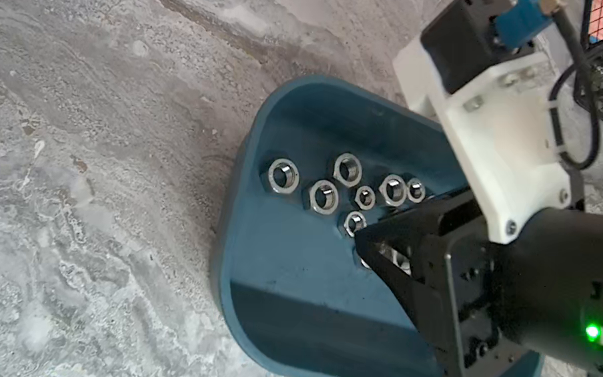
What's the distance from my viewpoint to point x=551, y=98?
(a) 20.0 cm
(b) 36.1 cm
a
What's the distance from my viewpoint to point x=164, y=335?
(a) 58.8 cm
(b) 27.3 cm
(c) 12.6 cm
b
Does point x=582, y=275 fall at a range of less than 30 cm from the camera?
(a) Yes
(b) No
a
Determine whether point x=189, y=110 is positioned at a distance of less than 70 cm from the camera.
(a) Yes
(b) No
a
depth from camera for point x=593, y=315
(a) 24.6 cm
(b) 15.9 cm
b
